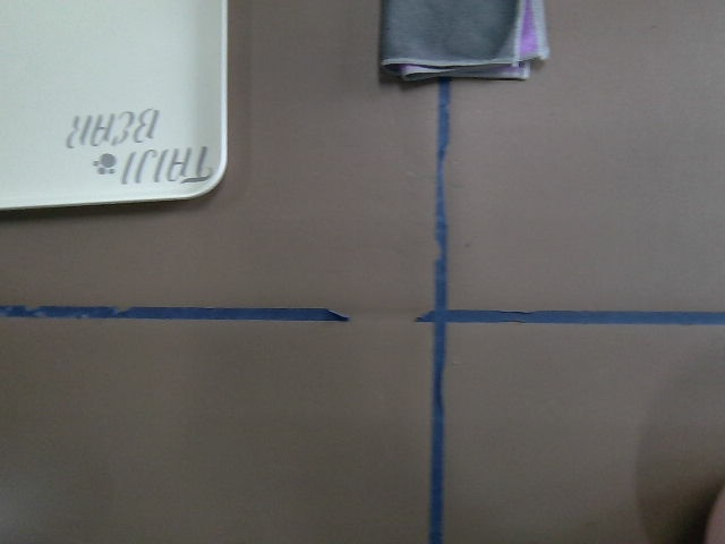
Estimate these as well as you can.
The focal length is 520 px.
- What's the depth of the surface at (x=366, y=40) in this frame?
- Approx. 45.5 cm.
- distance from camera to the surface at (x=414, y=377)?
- Approx. 41.5 cm.
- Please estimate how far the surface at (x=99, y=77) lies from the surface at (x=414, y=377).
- Approx. 38.0 cm.
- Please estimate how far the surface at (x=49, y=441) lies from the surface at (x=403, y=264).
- Approx. 32.5 cm.
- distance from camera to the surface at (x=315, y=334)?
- Approx. 42.5 cm.
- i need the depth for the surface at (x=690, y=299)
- Approx. 40.9 cm.
